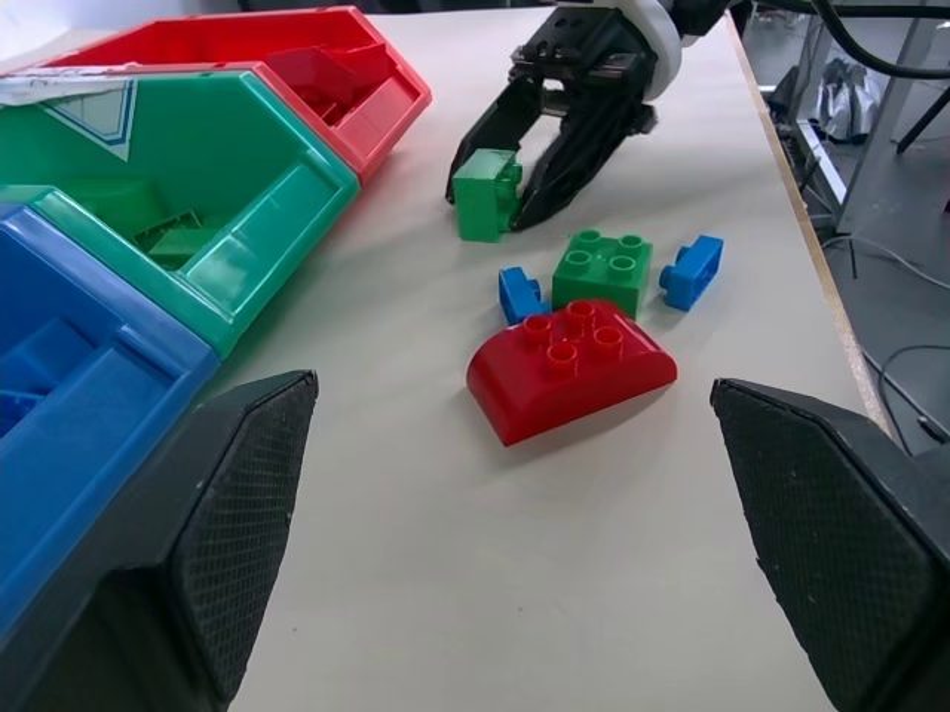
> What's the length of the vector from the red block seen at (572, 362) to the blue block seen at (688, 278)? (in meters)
0.077 m
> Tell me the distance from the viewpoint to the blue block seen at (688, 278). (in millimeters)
229 mm
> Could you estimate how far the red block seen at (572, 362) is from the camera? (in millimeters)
184 mm
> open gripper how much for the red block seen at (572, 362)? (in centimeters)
3.6 cm
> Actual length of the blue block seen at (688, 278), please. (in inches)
1.3 in
